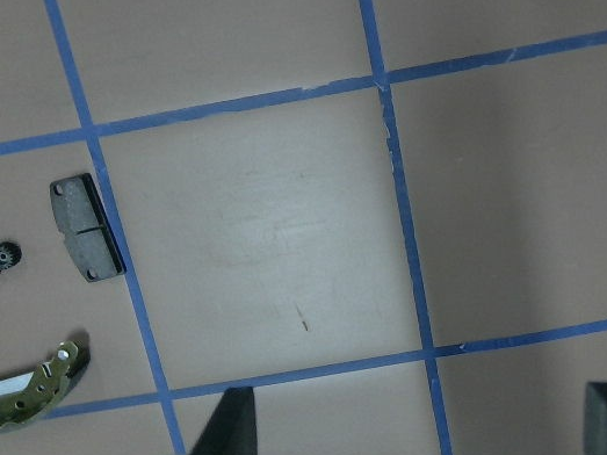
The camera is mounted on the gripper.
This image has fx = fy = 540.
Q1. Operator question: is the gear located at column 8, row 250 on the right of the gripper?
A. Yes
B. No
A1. B.

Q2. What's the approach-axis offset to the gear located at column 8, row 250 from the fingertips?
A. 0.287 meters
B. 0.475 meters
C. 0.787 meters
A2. A.

